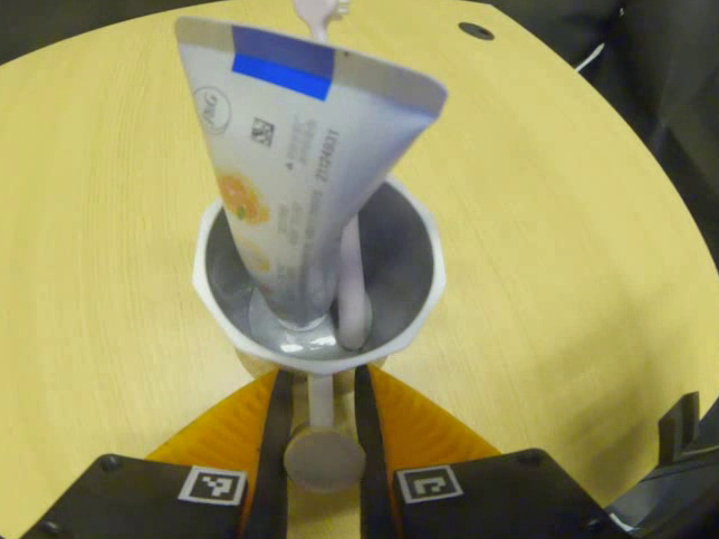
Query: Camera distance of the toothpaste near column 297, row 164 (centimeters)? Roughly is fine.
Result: 7 centimeters
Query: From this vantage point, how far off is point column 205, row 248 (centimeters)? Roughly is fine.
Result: 11 centimeters
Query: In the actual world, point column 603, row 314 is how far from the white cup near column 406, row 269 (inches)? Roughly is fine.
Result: 9 inches
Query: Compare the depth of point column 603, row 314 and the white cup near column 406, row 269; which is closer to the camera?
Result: the white cup near column 406, row 269
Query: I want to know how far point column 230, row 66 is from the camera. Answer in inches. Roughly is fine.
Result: 2 inches
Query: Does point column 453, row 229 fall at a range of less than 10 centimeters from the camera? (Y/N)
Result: N
